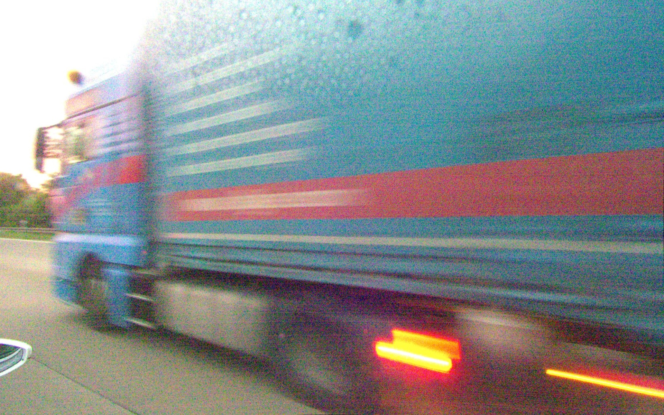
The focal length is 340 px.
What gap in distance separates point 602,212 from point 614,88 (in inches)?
22.5

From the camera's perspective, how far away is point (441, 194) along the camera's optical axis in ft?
6.76

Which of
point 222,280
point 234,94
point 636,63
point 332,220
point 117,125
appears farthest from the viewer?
point 117,125

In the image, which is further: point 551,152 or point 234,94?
point 234,94

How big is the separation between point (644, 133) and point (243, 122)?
2651 mm

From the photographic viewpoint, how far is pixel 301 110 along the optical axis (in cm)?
265

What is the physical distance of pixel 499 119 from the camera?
6.22 ft

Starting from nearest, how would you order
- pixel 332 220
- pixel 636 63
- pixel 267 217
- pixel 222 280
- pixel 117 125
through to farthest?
pixel 636 63 < pixel 332 220 < pixel 267 217 < pixel 222 280 < pixel 117 125

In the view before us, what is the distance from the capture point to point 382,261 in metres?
2.24

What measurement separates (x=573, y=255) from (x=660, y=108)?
733mm

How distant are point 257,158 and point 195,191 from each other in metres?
0.91

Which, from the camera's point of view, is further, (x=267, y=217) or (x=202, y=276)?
(x=202, y=276)

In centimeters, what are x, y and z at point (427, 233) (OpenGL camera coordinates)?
(59, -12, -211)

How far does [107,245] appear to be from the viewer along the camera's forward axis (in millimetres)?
4268

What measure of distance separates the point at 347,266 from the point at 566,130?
1.48m

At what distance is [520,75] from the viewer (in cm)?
185

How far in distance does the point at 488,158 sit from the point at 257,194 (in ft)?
5.87

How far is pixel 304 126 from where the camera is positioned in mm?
2611

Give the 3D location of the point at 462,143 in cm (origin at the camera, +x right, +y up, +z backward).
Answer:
(76, 40, -200)

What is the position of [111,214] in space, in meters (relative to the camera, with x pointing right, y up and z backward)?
(-2.77, -0.01, -4.25)

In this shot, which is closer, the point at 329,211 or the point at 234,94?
the point at 329,211

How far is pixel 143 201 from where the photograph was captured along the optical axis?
151 inches

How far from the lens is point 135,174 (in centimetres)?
393
